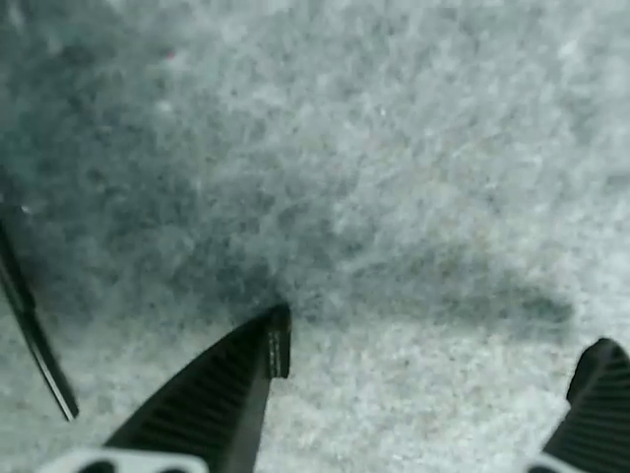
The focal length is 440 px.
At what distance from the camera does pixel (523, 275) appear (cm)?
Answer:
11
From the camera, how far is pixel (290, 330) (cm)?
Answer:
12
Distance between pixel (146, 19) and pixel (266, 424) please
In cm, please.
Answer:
11
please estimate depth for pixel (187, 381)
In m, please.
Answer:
0.09
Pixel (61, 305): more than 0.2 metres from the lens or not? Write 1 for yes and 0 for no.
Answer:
0
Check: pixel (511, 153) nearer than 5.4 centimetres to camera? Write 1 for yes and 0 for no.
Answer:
0
